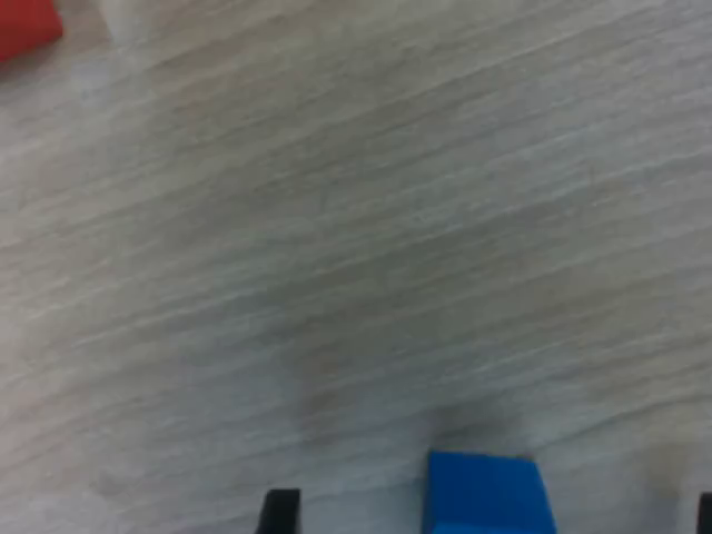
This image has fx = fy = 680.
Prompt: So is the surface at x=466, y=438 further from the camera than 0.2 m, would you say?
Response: No.

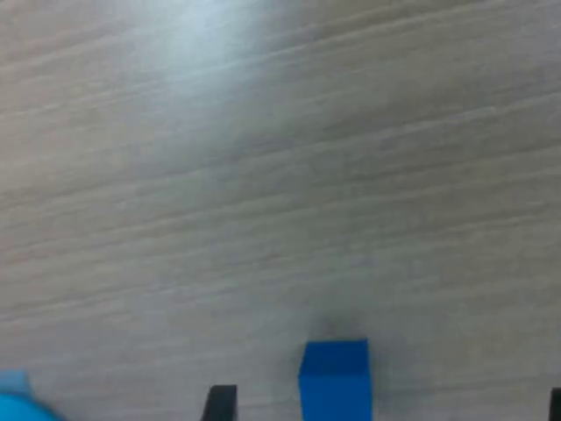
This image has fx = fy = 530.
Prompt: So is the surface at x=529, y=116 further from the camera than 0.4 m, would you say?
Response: No.

